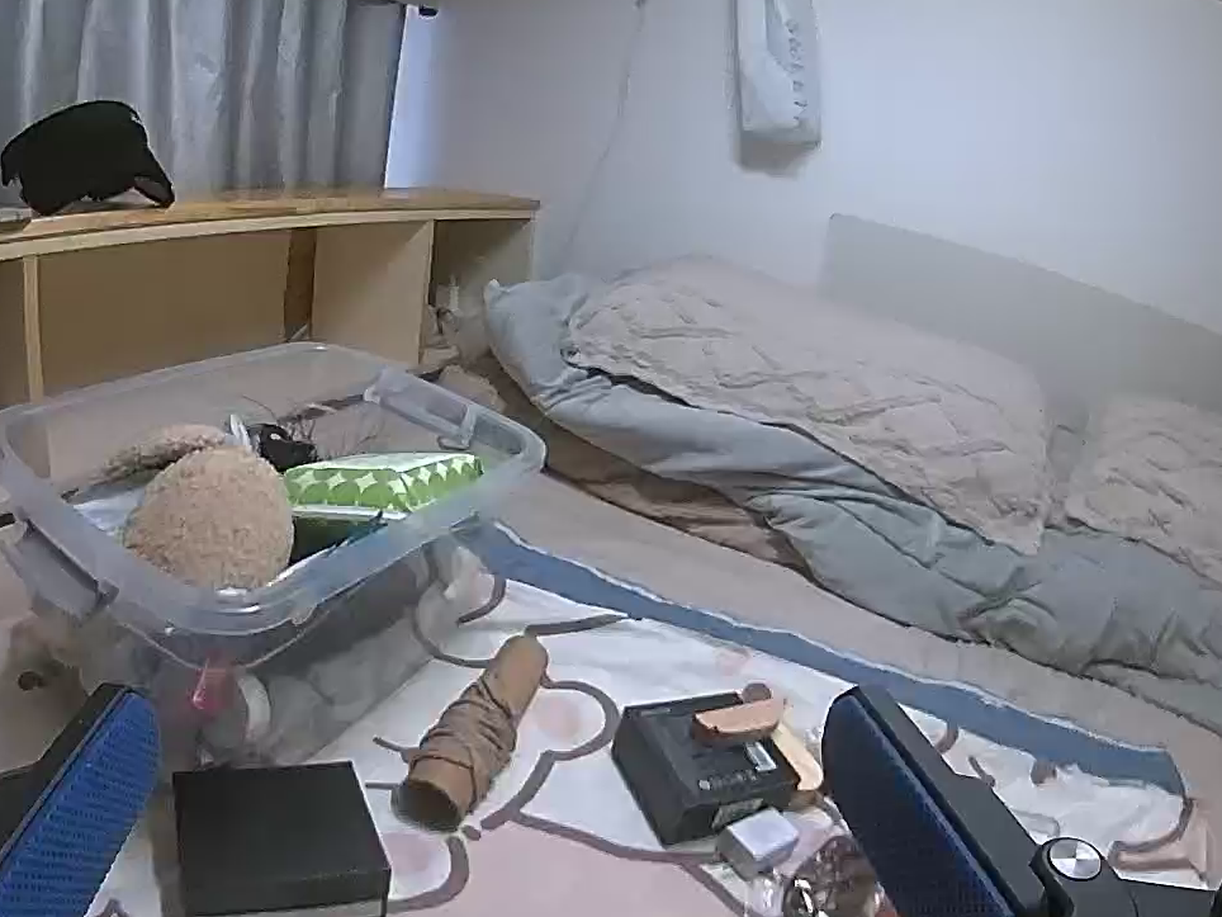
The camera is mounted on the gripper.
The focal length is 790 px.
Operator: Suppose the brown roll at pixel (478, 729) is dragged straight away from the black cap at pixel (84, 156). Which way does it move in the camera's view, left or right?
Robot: right
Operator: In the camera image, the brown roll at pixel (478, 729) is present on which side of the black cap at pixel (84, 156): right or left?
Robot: right
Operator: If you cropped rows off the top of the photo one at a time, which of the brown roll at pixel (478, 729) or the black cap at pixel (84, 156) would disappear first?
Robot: the black cap
